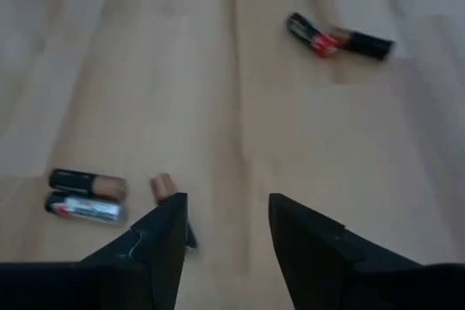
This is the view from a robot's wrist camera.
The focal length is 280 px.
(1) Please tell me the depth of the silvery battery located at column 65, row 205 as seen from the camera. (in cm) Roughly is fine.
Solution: I'd estimate 17 cm.
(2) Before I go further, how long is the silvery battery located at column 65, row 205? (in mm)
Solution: I'd guess 49 mm.
